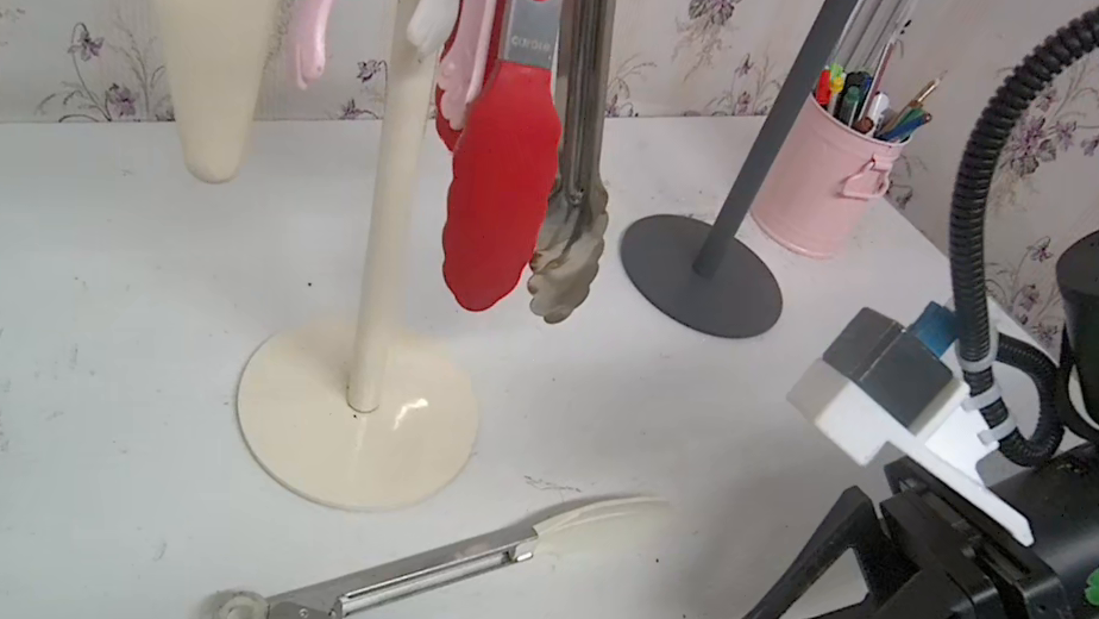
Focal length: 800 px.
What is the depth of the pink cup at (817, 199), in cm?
65.1
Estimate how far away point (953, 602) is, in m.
0.281
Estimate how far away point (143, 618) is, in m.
0.359
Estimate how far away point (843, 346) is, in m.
0.303
